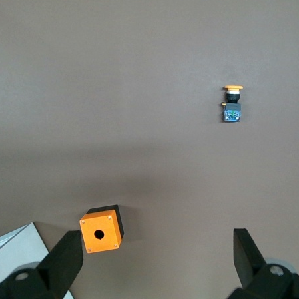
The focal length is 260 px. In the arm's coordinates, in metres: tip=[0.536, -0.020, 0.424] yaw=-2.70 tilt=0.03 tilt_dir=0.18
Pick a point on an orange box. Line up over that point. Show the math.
Orange box: at (101, 229)
Spot straight below the gripper: (174, 146)
Error right in the image ~ -0.155 m
Error up in the image ~ -0.169 m
Image right, in the arm's axes = (cos(yaw), sin(yaw)) = (cos(-2.70), sin(-2.70)) = (-0.904, -0.427)
Image up, in the arm's axes = (-sin(yaw), cos(yaw)) = (0.427, -0.904)
Move = error right * image right + error up * image up = -0.155 * (-0.904, -0.427) + (-0.169) * (0.427, -0.904) = (0.068, 0.219) m
Goal = tip + move = (0.536, -0.020) + (0.068, 0.219) = (0.604, 0.199) m
Distance to move = sqrt(0.068**2 + 0.219**2) = 0.229 m
Already lined up (within 0.02 m)? 0.229 >= 0.02, so no
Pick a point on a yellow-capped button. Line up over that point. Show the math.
Yellow-capped button: at (232, 103)
Spot straight below the gripper: (174, 146)
Error right in the image ~ 0.126 m
Error up in the image ~ 0.096 m
Image right, in the arm's axes = (cos(yaw), sin(yaw)) = (cos(-2.70), sin(-2.70)) = (-0.904, -0.427)
Image up, in the arm's axes = (-sin(yaw), cos(yaw)) = (0.427, -0.904)
Move = error right * image right + error up * image up = 0.126 * (-0.904, -0.427) + 0.096 * (0.427, -0.904) = (-0.073, -0.141) m
Goal = tip + move = (0.536, -0.020) + (-0.073, -0.141) = (0.463, -0.161) m
Distance to move = sqrt((-0.073)**2 + (-0.141)**2) = 0.159 m
Already lined up (within 0.02 m)? 0.159 >= 0.02, so no
